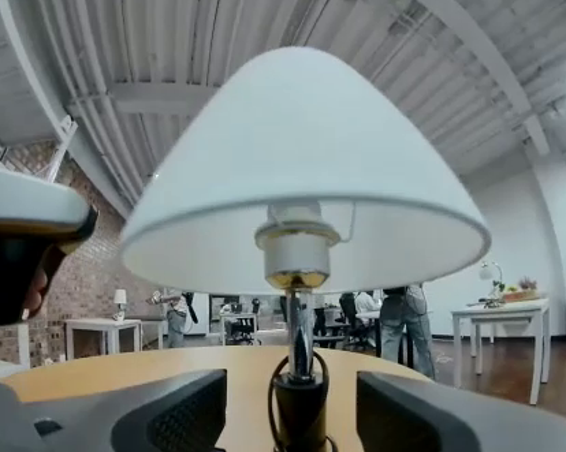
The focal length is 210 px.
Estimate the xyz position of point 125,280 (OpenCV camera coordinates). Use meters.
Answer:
(-2.623, 0.787, 2.886)

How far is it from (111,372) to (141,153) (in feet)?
9.708

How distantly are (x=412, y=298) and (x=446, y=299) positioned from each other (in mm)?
2342

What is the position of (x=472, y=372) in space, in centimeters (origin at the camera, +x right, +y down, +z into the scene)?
(200.4, 142.2, 131.4)

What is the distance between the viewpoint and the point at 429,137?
230.4 centimetres

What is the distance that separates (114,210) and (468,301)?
5.718m

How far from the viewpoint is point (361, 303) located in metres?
3.124

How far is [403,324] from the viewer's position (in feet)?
4.846

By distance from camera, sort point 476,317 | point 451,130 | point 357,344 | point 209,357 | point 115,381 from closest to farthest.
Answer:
point 115,381
point 209,357
point 476,317
point 451,130
point 357,344

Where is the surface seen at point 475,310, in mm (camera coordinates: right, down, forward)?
(1523, 594, 1161)

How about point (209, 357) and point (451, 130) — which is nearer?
point (209, 357)

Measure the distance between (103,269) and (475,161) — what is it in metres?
5.646

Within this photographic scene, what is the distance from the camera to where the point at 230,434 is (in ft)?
0.640

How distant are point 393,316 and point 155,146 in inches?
130.45

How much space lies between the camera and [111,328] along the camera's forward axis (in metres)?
1.480

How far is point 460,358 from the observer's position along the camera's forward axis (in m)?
1.170

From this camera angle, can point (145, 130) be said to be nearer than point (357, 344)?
Yes

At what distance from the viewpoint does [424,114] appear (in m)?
2.008

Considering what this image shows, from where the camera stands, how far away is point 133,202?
304.5 centimetres

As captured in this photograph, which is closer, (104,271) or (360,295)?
(104,271)

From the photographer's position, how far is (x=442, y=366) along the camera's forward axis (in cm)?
162.5

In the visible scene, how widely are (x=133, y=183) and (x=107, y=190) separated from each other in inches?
15.04

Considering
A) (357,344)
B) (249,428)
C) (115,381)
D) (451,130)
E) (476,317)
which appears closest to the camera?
(249,428)
